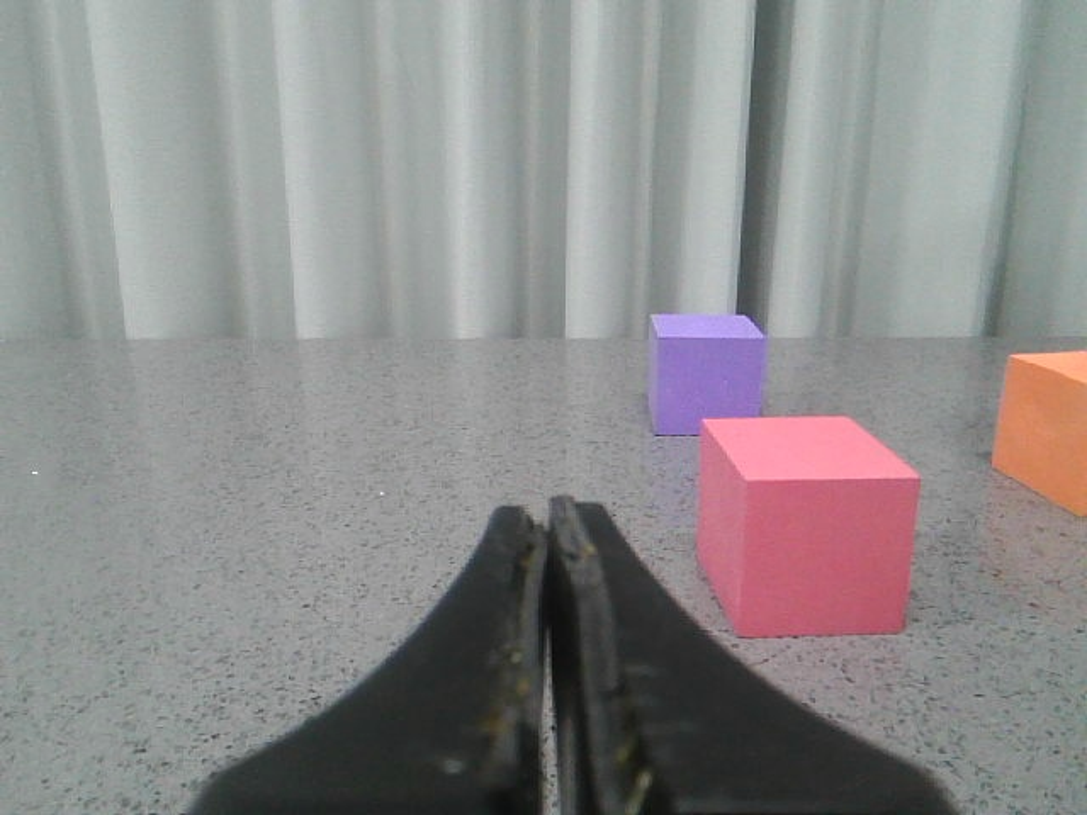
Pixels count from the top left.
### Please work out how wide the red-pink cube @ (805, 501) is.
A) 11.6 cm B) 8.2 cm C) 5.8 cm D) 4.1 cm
B

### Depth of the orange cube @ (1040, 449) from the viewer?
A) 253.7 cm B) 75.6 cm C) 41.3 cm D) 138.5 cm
C

